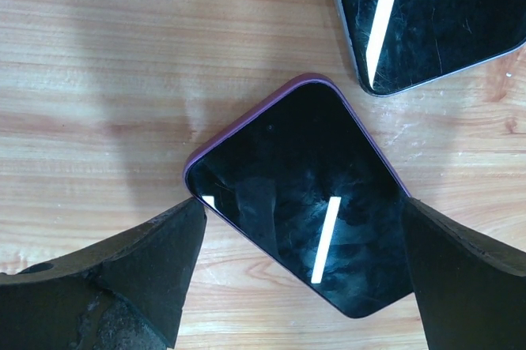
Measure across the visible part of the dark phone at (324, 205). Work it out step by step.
True span ~ 7.0 cm
Edges: (264, 250), (386, 160)
Apparent span = sqrt((386 - 264)**2 + (250 - 160)**2) = 152 px
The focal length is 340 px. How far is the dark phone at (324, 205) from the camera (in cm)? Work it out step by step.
Depth = focal length * true span / apparent span = 340 * 7.0 / 152 = 15.7 cm
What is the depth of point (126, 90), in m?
0.121
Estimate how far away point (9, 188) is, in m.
0.134
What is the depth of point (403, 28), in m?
0.118
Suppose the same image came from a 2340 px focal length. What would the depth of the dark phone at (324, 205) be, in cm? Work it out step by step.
Depth = focal length * true span / apparent span = 2340 * 7.0 / 152 = 107.8 cm
